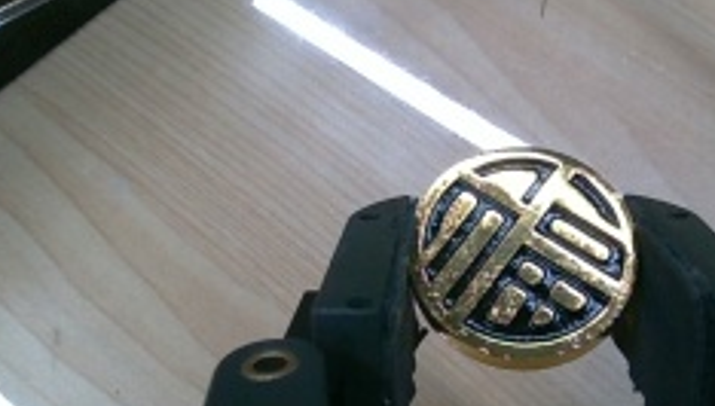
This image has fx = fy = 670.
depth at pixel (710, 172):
166 millimetres.
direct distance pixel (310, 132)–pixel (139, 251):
53 millimetres.
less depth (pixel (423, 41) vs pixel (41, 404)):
Pixel (41, 404).
